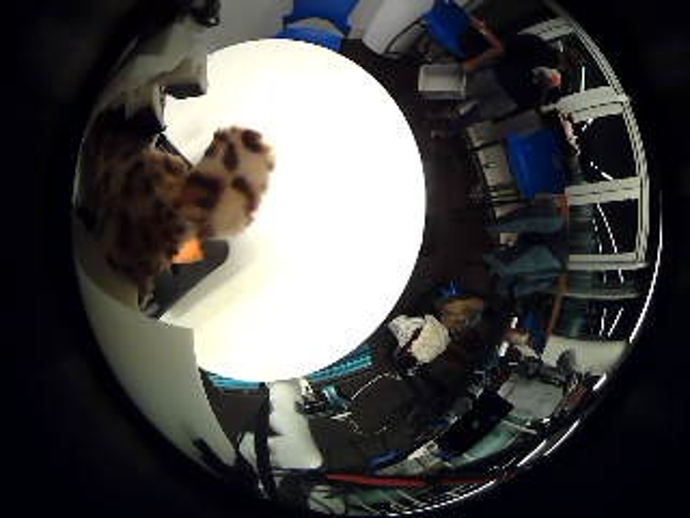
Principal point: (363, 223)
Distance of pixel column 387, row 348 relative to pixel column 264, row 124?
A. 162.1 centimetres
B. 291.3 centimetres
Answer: A
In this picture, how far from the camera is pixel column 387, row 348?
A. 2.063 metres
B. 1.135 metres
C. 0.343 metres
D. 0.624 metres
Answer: B
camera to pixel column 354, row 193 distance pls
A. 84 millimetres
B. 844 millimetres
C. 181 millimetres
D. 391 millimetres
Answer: D
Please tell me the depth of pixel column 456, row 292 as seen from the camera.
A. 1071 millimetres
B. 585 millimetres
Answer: A
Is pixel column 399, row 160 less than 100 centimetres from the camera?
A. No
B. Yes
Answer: B
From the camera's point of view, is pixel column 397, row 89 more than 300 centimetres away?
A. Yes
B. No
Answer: B
